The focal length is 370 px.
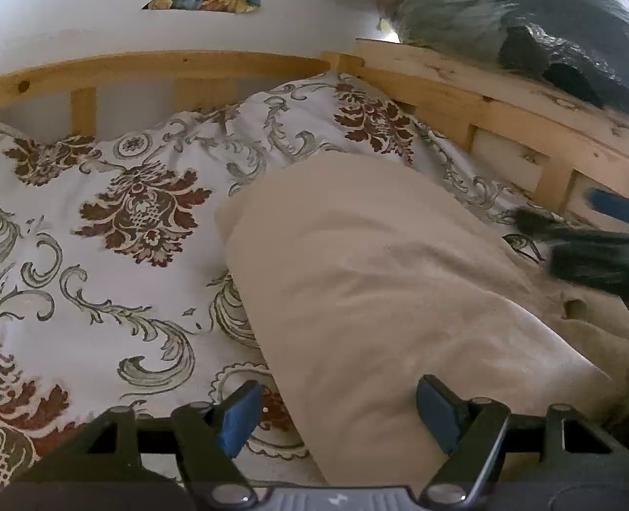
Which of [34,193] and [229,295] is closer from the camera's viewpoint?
[229,295]

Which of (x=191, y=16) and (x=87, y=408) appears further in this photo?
(x=191, y=16)

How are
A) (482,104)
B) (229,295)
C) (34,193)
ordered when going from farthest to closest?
(482,104) > (34,193) > (229,295)

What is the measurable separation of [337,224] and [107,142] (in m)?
0.480

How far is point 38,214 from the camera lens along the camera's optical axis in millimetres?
354

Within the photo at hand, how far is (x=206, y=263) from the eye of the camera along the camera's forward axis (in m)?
0.352

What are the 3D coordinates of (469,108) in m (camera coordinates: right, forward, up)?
(0.255, 0.549, 0.257)

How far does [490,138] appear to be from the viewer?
0.551m

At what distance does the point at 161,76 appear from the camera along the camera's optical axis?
0.553m

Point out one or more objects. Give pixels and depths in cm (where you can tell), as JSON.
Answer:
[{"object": "beige garment", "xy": [400, 293]}, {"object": "patterned bedspread", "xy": [89, 233], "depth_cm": 35.0}]

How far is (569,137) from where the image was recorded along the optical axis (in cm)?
42.4

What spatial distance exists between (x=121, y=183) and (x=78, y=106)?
233mm

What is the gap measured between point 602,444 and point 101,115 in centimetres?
70.6

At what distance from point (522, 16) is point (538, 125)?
0.572 ft

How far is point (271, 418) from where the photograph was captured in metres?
0.215

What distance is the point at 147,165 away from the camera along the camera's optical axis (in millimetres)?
459

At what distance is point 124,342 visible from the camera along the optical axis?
249 millimetres

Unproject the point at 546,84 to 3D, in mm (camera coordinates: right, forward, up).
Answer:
(341, 431, 273)
